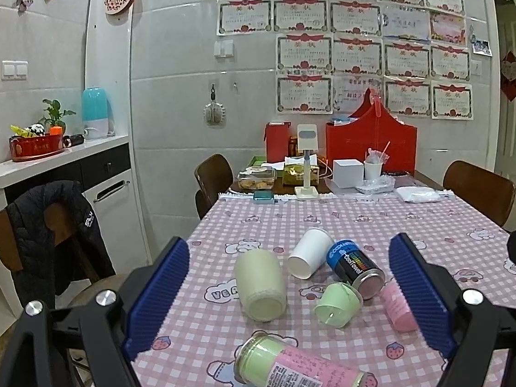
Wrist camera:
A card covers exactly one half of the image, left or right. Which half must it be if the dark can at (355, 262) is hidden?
right

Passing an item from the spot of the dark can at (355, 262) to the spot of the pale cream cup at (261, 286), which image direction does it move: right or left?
left

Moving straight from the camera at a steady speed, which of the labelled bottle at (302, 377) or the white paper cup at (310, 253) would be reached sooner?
the labelled bottle

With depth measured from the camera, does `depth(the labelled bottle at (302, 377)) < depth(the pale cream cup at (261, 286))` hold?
yes

